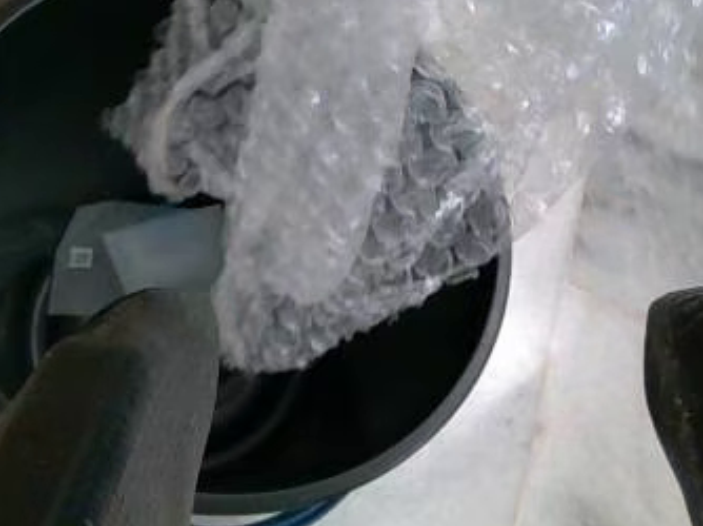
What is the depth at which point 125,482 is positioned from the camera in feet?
0.21

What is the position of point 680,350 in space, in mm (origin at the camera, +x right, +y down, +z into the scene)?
(36, 10, 92)

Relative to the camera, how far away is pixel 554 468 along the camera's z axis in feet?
2.30

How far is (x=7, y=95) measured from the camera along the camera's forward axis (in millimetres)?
419

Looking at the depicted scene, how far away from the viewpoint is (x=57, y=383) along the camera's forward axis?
7.2 centimetres

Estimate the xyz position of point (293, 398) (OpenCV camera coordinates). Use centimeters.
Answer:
(-4.1, 9.6, 60.3)

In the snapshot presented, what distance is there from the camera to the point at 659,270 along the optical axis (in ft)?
2.65

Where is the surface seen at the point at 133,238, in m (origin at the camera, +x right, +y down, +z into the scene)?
(-0.159, -0.017, 0.625)

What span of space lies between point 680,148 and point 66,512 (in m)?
0.89

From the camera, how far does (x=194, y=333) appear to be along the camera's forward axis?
0.296ft

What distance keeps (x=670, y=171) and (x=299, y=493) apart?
2.079ft

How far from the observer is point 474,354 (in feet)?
1.32

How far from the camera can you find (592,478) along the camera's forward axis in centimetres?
71.1

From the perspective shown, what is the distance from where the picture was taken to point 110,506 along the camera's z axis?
2.44 inches
